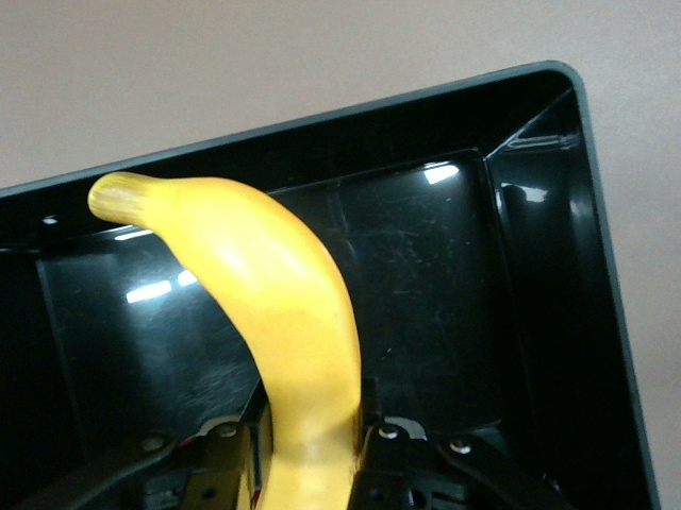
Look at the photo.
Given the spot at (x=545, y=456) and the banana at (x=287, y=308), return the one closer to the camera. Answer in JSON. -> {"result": "banana at (x=287, y=308)"}
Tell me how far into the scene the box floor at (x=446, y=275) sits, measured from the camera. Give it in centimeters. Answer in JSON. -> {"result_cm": 25.9}
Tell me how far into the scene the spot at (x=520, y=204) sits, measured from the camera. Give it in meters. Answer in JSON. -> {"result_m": 0.229}
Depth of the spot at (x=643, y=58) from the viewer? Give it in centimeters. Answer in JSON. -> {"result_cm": 24.5}
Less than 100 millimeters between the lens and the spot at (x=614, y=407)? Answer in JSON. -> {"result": false}
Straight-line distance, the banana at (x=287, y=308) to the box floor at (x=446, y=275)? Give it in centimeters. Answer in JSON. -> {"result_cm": 15.3}
